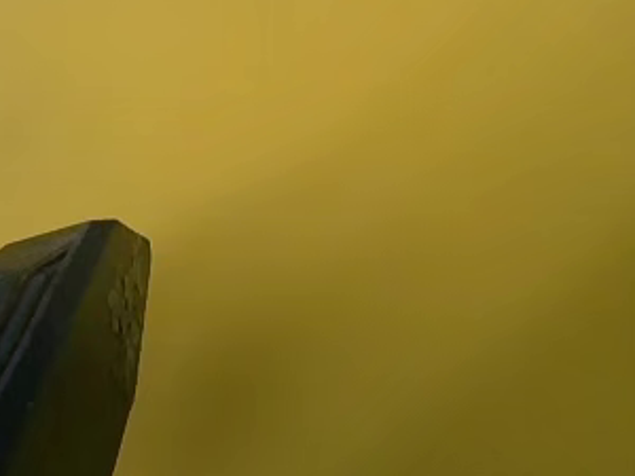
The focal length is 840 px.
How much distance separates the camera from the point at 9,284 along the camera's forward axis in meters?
0.07

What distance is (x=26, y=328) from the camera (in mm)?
69

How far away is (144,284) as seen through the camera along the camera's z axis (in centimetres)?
8.9

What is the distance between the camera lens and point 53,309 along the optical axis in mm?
72
